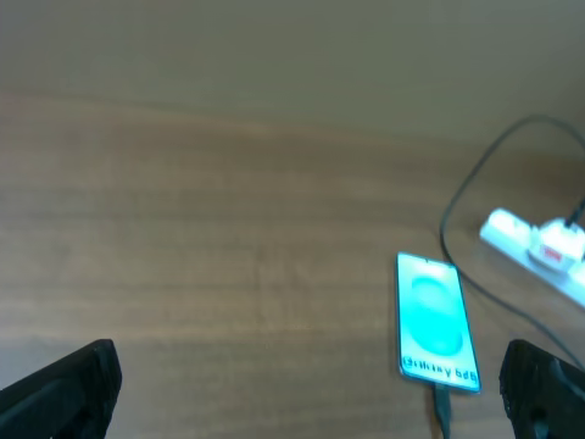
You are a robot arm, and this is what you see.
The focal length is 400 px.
Operator: If the end effector travels 39 cm straight along where it's pointed, does it stop short of the phone at <438, 359>?
Robot: No
Operator: Compared with the jaws, is the phone at <438, 359> on the left or the right? Use a full sentence.
Robot: Relative to the gripper, the phone at <438, 359> is on the right.
